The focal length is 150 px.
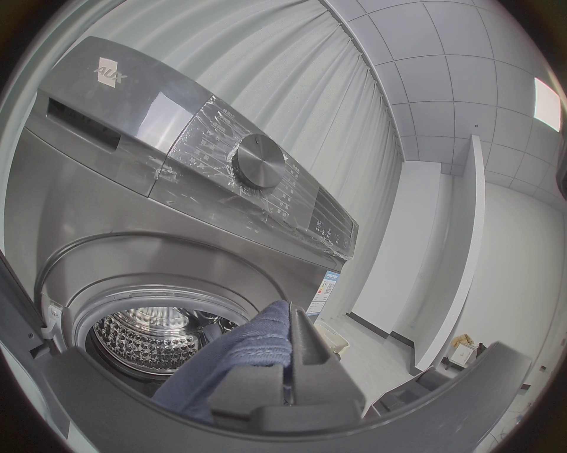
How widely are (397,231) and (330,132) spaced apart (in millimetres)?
1900

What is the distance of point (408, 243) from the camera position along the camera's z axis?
183.7 centimetres

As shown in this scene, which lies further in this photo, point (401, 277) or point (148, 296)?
point (401, 277)

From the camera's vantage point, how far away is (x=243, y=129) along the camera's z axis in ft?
0.487

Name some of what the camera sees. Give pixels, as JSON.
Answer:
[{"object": "drum", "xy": [148, 342]}, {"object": "cloth", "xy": [237, 354]}]

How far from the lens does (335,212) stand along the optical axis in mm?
276

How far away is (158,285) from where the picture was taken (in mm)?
135

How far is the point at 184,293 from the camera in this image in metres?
0.152

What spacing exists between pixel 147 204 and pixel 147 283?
0.295 feet

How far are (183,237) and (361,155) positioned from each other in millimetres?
1569

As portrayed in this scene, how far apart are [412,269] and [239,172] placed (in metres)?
2.499

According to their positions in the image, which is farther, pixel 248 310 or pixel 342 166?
pixel 342 166

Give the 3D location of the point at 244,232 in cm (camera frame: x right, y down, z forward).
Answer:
(-4.3, 0.8, 17.2)

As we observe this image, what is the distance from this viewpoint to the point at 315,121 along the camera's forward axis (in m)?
0.870

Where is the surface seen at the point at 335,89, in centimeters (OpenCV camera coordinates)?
(41.4, -107.0, 91.6)

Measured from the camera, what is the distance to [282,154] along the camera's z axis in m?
0.169

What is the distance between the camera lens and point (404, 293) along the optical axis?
5.375 feet

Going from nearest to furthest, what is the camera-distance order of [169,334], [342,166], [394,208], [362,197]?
1. [169,334]
2. [342,166]
3. [362,197]
4. [394,208]
